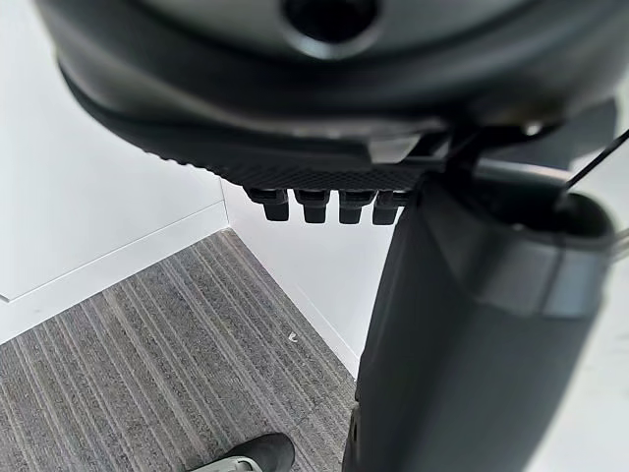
more distant of the point at x=106, y=85 / the point at x=105, y=313: the point at x=105, y=313
est. distance the point at x=313, y=410 to the point at x=48, y=342: 50.1 cm
closer to viewer the point at x=48, y=342 vs the point at x=305, y=119: the point at x=305, y=119
3D dist the point at x=147, y=402 to the point at x=106, y=85: 62.0 cm
the point at x=313, y=410 depth from viewpoint: 55.7 cm
